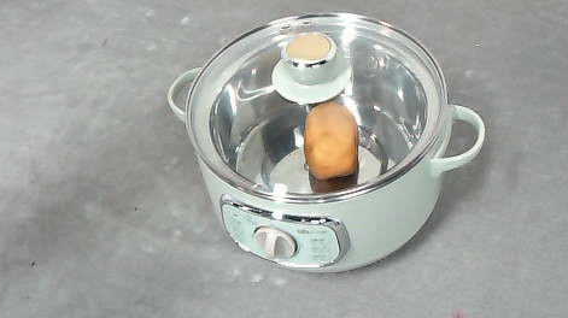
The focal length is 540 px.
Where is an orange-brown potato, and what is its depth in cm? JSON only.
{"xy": [331, 135], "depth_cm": 51.7}
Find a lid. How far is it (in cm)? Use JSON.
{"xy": [253, 95], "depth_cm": 57.1}
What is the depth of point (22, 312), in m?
0.561
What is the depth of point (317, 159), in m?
0.527
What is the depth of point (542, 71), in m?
0.673
